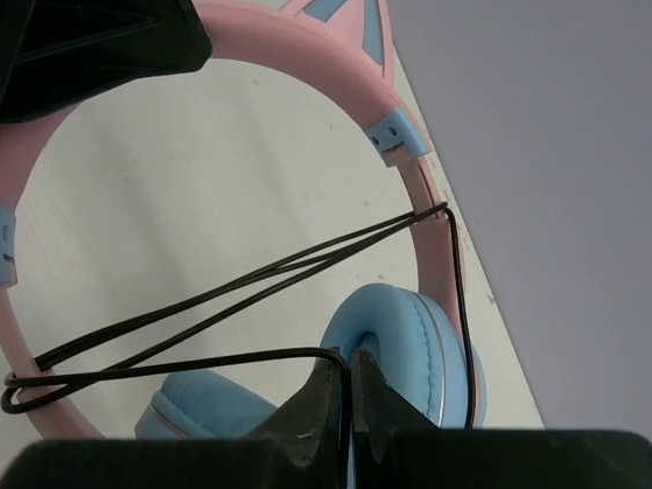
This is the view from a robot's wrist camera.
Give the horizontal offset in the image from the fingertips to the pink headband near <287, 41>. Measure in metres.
Left 0.019m
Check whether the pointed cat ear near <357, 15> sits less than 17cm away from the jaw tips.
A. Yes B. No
A
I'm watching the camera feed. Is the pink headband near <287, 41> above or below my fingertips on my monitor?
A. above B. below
A
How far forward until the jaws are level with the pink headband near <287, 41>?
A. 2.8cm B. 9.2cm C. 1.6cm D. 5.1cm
B
